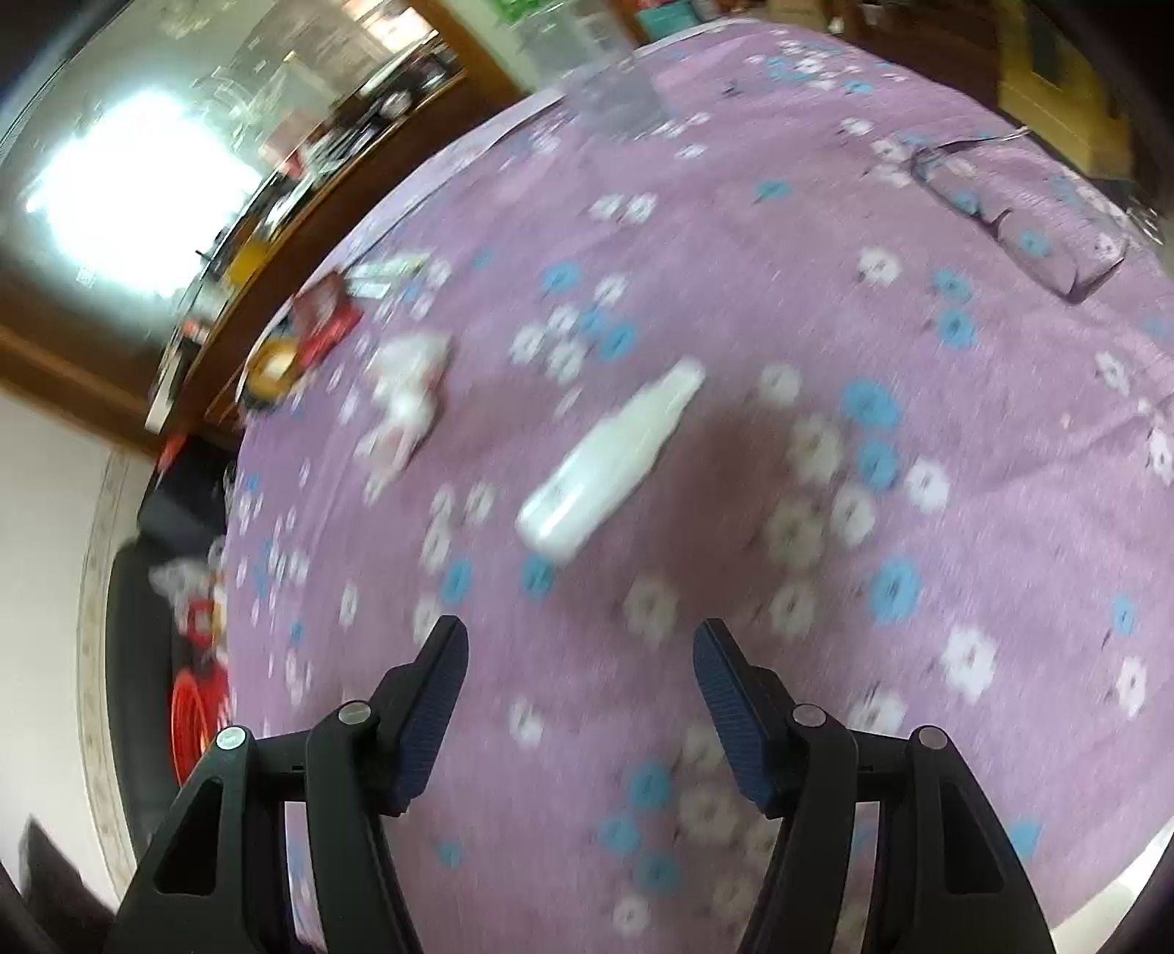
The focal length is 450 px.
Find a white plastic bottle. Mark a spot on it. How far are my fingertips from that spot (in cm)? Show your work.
Where the fingertips would meet: pixel (583, 631), depth ≈ 12.9 cm
White plastic bottle: pixel (617, 452), depth ≈ 18.1 cm
Forward = object depth - fingertip depth = 18.1 - 12.9 = 5.2 cm
Right of the fingertips ≈ 1.4 cm
Down from the fingertips ≈ -5.9 cm
Total distance = √(forward² + right² + down²) = √(5.2² + 1.4² + (-5.9)²) = 8.0 cm
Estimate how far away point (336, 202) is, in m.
0.56
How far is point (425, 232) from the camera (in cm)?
40.3
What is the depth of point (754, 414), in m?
0.18
